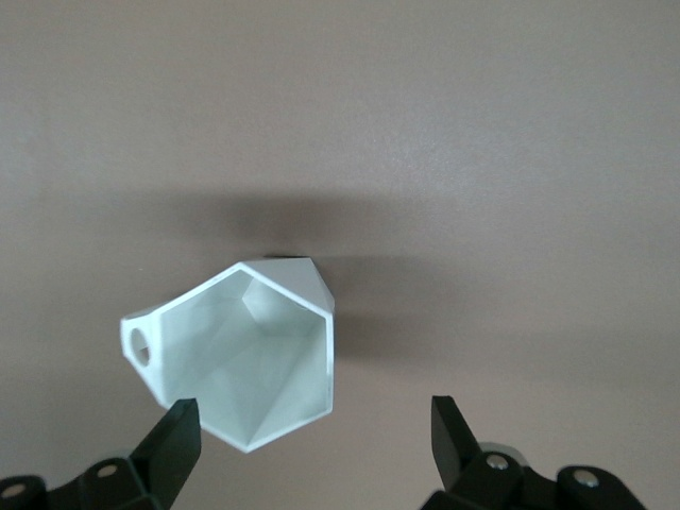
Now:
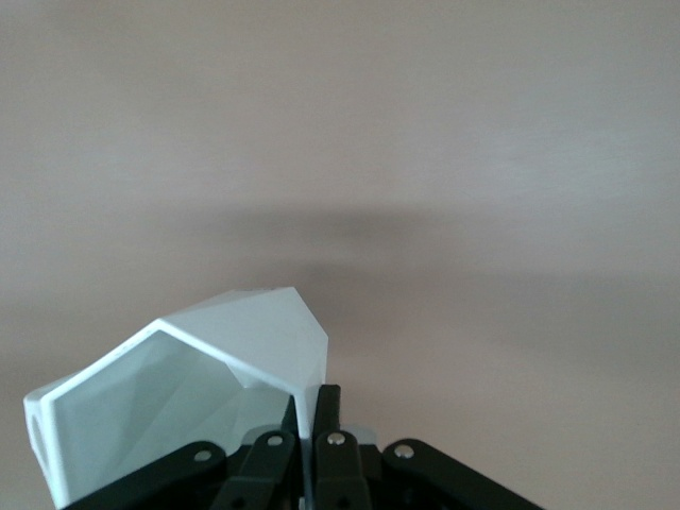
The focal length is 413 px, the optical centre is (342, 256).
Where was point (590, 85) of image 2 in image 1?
[244, 22]
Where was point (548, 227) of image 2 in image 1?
[211, 201]
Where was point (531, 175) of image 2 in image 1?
[187, 135]
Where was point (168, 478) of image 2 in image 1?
on the gripper
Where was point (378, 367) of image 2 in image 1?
[30, 380]
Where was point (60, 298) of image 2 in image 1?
out of view
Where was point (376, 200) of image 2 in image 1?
[3, 162]
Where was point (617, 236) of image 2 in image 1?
[287, 212]
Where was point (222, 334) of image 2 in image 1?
moved
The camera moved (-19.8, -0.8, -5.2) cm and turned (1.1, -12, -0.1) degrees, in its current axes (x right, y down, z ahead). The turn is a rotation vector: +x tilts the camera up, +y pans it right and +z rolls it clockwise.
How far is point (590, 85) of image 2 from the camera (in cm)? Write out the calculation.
Same point in image 1: (244, 22)
Lens distortion: small
Corrected for the turn = (244, 22) rotated by (-1.1, 12, 0.1) degrees = (333, 38)
Parallax in x = 333 - 590 = -257 px
Pixels from centre = 333 - 342 = -9 px
Depth = (focal length * move right - pixels from centre * move ahead) / parallax = (413 * (-19.8) - (-9) * (-5.2)) / (-257) = (-8177.4 - 46.8) / (-257) = -8224.2 / (-257) = 32.0 cm
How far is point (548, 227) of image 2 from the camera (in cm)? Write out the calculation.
Same point in image 1: (211, 201)
Lens distortion: small
Corrected for the turn = (211, 201) rotated by (-1.1, 12, 0.1) degrees = (302, 211)
Parallax in x = 302 - 548 = -246 px
Pixels from centre = 302 - 342 = -40 px
Depth = (focal length * move right - pixels from centre * move ahead) / parallax = (413 * (-19.8) - (-40) * (-5.2)) / (-246) = (-8177.4 - 208) / (-246) = -8385.4 / (-246) = 34.1 cm
